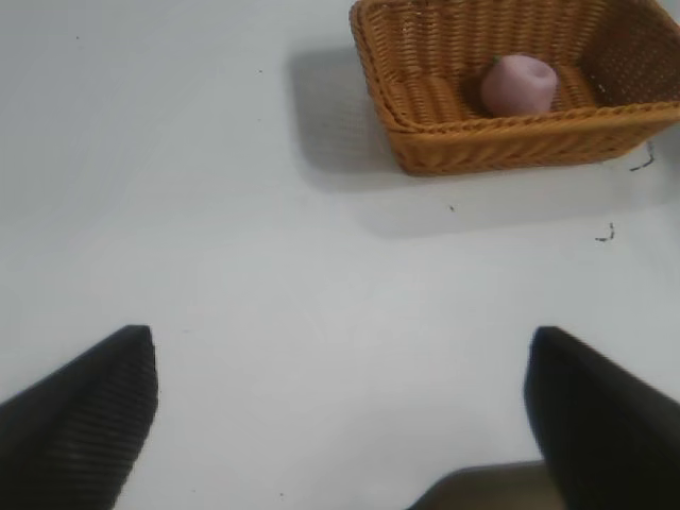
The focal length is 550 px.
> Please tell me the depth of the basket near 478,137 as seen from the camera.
37.1 centimeters
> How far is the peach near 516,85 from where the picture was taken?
44.1 centimeters
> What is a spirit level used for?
Checking whether a surface is level
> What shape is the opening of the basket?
The opening of the basket is roughly rectangular.
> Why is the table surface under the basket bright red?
It isn't red; it's white or pale grey.
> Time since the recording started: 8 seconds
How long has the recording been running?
8 seconds
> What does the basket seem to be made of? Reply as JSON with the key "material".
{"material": "woven wicker"}
